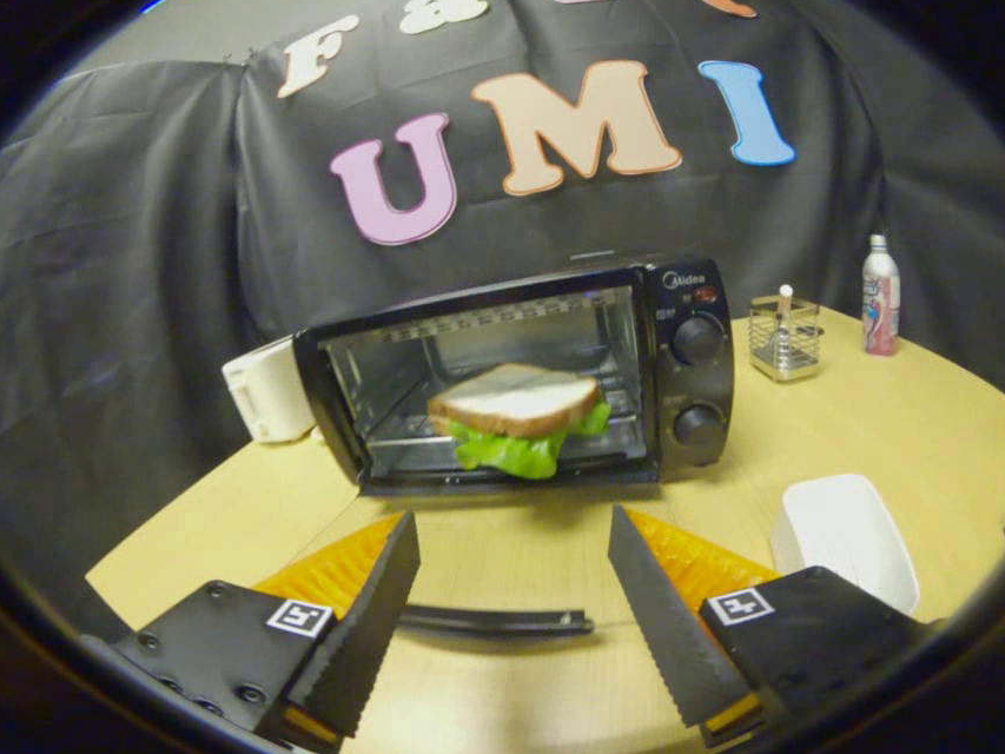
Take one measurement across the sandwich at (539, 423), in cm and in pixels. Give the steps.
Actual span ≈ 13.9 cm
Endpoints: (428, 406), (602, 433)
Span in the image = √((602 − 428)² + (433 − 406)²) = 176 px
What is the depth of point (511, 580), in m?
0.224
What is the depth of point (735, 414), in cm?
38.7
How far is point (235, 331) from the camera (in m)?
0.803
